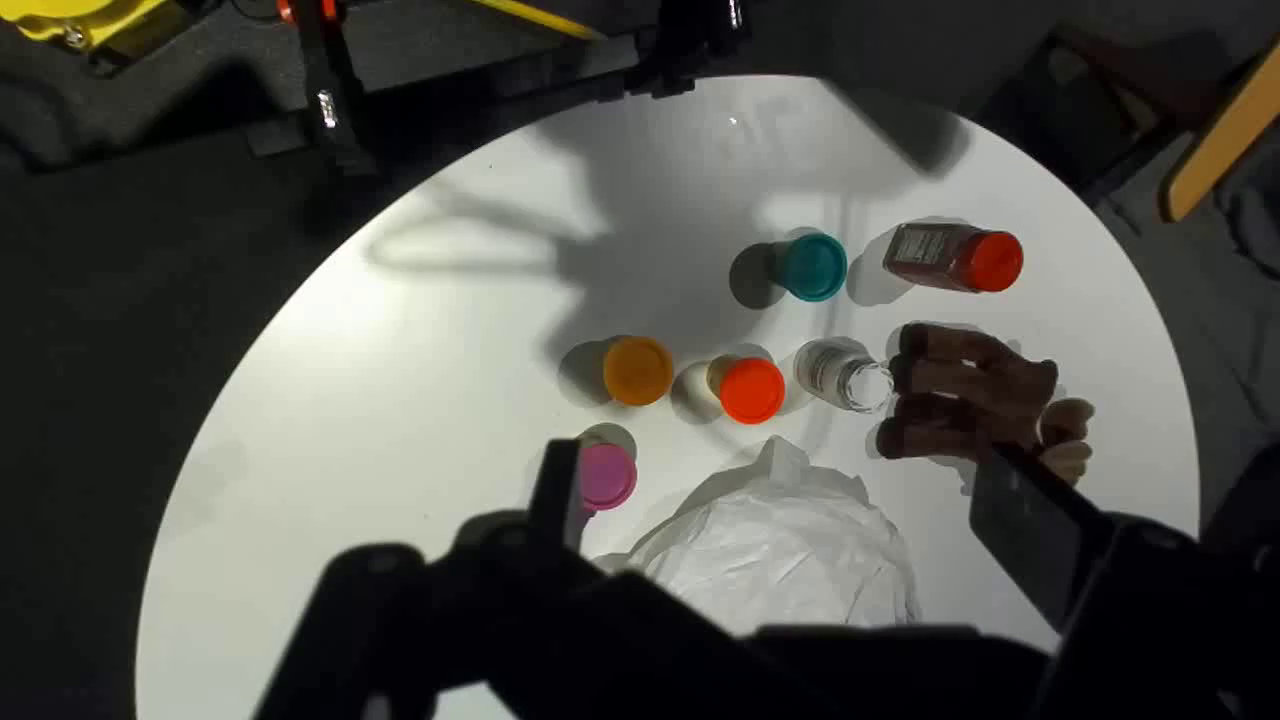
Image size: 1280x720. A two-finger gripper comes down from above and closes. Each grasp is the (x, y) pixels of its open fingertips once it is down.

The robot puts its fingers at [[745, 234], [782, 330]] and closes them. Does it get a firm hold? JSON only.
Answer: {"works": false, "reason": "slips"}

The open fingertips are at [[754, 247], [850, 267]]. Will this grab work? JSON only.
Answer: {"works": true}

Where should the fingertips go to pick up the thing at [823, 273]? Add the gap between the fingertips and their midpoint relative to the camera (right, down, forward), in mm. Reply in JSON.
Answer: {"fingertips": [[792, 310], [812, 220]], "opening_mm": 70, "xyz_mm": [124, -76, 570]}

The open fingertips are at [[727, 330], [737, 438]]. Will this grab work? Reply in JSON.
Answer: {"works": true}

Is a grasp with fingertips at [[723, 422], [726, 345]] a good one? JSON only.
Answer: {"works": true}

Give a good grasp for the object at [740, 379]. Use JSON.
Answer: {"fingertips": [[715, 421], [765, 345]]}

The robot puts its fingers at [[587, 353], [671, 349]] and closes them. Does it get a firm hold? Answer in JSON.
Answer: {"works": true}

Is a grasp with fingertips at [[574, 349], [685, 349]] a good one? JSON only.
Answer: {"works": true}

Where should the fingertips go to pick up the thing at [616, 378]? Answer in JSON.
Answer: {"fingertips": [[597, 399], [662, 329]]}

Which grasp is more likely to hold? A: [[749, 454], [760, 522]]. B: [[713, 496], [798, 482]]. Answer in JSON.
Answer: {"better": "A", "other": "too_narrow"}

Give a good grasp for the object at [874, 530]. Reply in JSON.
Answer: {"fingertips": [[761, 516], [805, 462]]}

